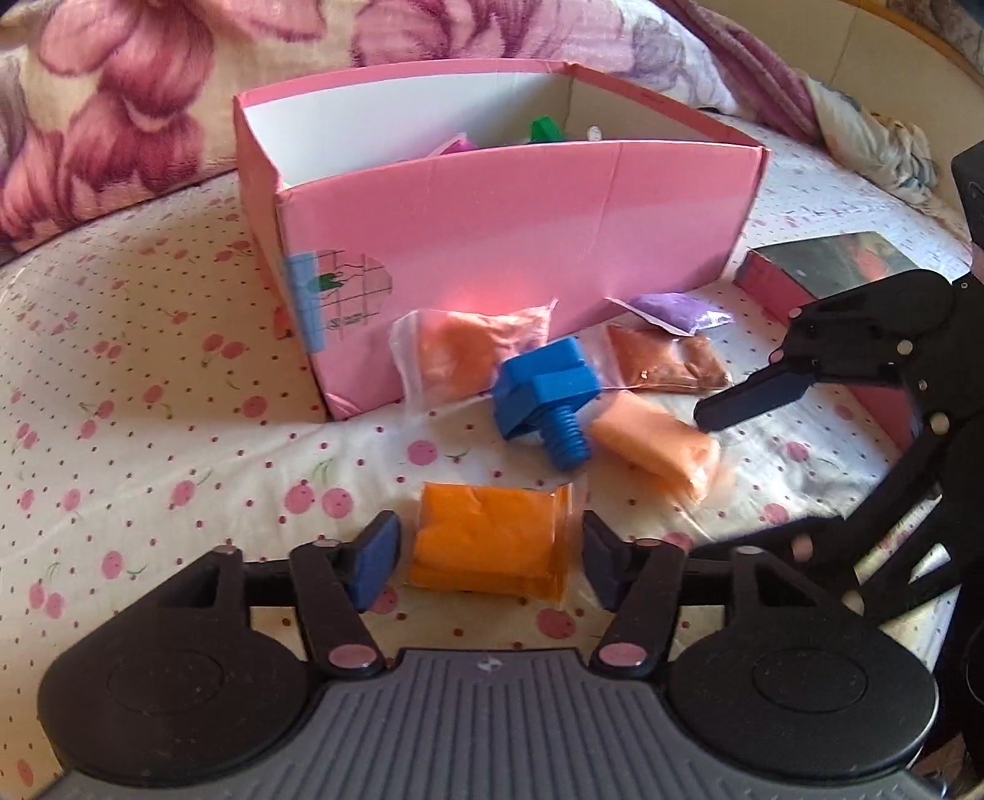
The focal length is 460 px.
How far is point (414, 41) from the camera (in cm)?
34.7
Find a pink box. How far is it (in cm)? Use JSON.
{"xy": [367, 231], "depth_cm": 13.5}
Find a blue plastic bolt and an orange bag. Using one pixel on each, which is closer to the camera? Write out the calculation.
Blue plastic bolt: at (538, 392), depth ≈ 17.3 cm
Orange bag: at (493, 540), depth ≈ 14.2 cm
Depths: 14.2 < 17.3
Answer: orange bag
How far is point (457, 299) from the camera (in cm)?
17.7
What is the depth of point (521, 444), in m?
0.19
